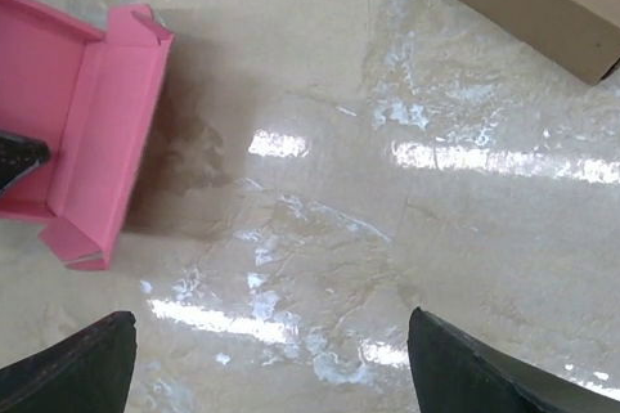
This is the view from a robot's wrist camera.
Determine how far the end effector tips are from the box at [585, 1]. -> It's 0.171 metres.
